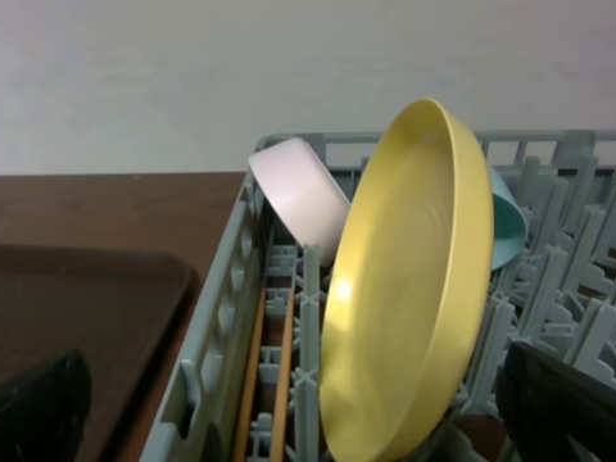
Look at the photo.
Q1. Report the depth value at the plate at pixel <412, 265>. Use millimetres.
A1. ~241 mm.

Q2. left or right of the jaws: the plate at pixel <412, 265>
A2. Right.

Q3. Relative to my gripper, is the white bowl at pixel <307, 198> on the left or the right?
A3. Right.

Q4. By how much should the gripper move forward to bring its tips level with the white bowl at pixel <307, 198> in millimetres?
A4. ~218 mm.

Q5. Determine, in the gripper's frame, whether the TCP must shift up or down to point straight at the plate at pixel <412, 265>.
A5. Down.

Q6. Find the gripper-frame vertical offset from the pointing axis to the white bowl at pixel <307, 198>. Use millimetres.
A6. Down: 36 mm.

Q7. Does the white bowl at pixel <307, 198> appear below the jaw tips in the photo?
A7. No.

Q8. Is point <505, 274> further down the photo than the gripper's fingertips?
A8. No.

